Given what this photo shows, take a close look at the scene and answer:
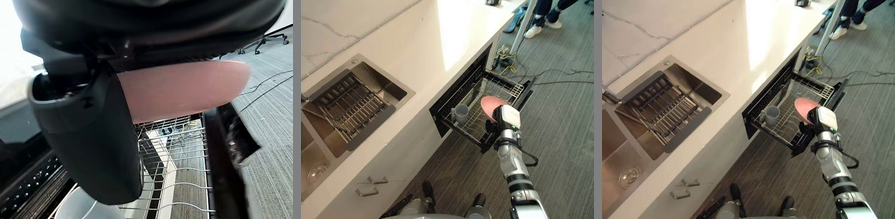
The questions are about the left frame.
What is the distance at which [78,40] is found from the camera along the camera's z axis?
0.050m

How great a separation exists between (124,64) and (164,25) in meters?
0.027

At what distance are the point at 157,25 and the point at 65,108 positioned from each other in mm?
40

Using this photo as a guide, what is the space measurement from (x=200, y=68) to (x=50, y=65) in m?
0.070

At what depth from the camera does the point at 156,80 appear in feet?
0.271

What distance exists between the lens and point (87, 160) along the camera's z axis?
57mm

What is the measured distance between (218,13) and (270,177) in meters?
0.867

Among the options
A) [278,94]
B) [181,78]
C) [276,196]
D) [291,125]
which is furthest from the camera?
[278,94]

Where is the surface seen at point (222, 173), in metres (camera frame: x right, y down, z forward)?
(0.090, 0.076, 0.167)

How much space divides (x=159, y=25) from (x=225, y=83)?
58 mm

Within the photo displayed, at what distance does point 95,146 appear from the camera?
5.5 centimetres

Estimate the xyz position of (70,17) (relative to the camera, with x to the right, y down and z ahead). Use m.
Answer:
(-0.023, -0.028, 0.044)

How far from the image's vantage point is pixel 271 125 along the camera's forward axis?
89.2cm

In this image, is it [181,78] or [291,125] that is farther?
[291,125]

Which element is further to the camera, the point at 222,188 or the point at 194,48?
the point at 222,188

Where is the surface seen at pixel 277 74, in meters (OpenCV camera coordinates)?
(1.311, -0.353, 1.411)

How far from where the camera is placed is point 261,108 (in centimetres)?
108.3

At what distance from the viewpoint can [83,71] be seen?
55 mm

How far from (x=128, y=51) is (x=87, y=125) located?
3.3cm

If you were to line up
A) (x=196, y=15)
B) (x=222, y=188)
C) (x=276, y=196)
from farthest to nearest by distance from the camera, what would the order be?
(x=276, y=196) > (x=222, y=188) > (x=196, y=15)

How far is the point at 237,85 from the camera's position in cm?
8.7

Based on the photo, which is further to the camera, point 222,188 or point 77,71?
point 222,188

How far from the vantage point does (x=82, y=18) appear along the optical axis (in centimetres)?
4.5
